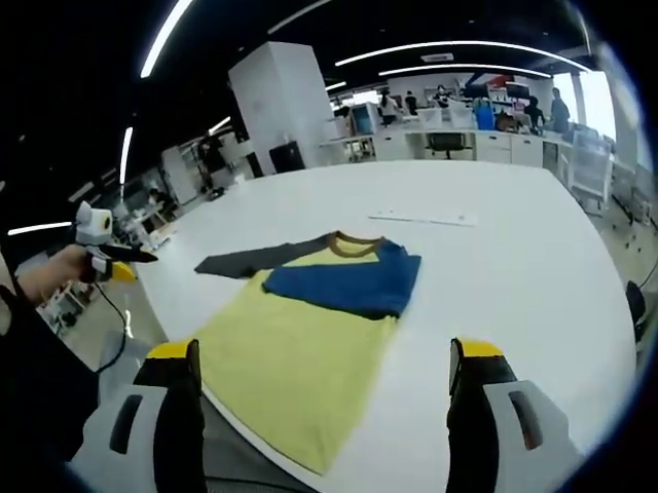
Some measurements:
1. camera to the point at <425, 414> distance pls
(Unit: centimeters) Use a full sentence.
Looking through the camera, the point at <425, 414> is about 17.5 cm away.
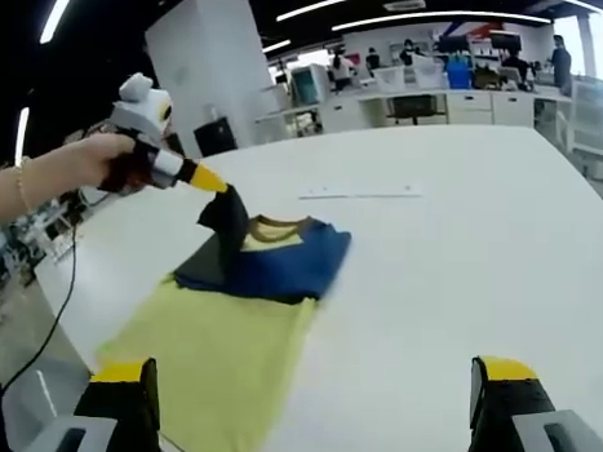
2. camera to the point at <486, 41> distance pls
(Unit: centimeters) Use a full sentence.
Looking through the camera, the point at <486, 41> is about 390.4 cm away.
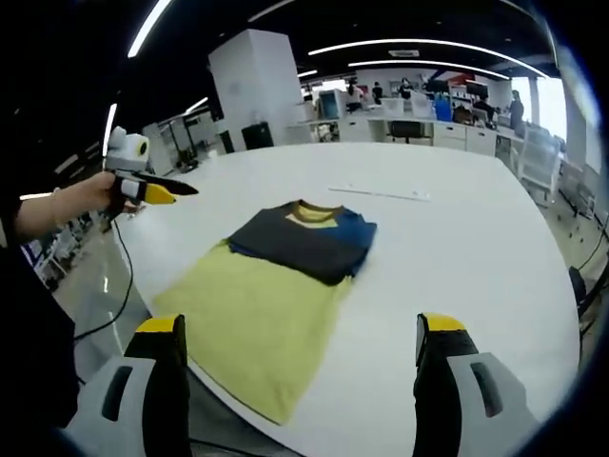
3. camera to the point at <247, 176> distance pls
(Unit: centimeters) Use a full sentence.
Looking through the camera, the point at <247, 176> is about 90.7 cm away.
